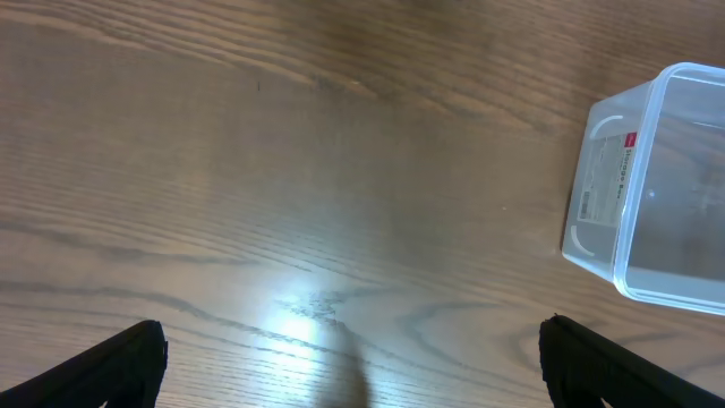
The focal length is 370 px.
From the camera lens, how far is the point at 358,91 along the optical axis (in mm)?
359

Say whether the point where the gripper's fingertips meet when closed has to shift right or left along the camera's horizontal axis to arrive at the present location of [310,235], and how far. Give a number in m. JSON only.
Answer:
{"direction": "left", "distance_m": 0.053}

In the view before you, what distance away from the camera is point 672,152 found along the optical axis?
38.0cm

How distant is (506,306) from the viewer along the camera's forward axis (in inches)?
15.05

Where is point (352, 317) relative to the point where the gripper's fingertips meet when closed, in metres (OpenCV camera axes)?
(-0.012, 0.081, 0.279)

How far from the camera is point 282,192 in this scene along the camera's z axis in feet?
1.187

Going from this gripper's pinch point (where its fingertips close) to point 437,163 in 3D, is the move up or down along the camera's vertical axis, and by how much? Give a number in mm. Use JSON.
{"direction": "up", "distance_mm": 75}

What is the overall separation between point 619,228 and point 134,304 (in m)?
0.440

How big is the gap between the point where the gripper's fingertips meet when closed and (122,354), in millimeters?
54

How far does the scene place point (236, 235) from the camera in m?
0.362

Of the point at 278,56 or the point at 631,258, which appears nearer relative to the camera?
the point at 278,56

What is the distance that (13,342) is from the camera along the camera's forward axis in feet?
1.176

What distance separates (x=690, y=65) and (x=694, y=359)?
12.73 inches

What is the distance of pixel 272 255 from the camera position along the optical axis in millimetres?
366

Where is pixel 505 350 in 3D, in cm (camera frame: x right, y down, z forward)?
(14.8, 15.4, 38.6)

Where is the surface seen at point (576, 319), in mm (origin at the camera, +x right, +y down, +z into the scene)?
(223, 121, 387)

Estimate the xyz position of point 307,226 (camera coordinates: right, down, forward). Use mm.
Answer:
(-57, 21, 365)

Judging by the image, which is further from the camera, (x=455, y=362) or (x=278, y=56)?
(x=455, y=362)

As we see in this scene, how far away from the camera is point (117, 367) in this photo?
77 millimetres

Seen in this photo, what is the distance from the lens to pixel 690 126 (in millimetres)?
379

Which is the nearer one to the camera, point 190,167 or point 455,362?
point 190,167

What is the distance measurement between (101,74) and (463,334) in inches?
17.32

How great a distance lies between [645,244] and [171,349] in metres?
0.502

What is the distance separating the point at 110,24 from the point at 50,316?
11.39 inches

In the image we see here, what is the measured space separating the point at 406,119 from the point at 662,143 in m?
0.270
